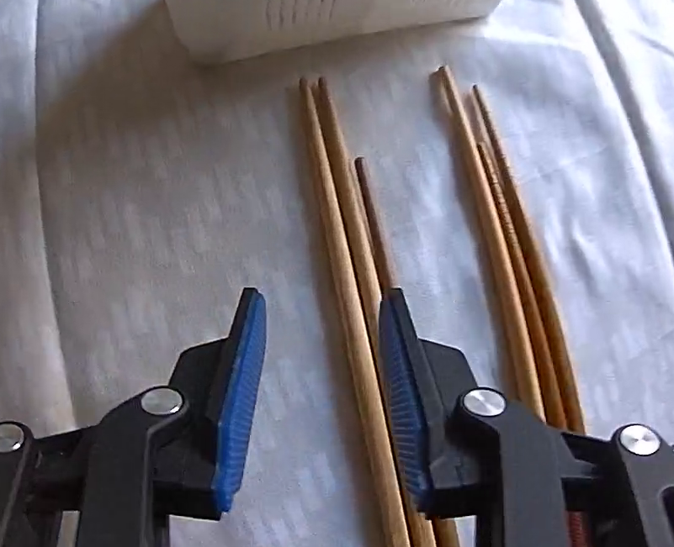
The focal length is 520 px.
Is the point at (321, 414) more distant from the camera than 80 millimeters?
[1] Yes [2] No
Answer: [1]
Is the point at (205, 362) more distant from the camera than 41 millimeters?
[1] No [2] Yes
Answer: [2]
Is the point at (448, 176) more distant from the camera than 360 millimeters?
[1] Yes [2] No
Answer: [2]
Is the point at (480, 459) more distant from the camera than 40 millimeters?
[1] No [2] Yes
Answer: [2]
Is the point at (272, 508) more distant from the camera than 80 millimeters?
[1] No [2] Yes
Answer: [2]
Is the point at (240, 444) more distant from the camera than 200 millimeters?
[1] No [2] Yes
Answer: [1]
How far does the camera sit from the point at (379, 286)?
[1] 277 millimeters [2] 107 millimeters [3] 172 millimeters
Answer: [3]
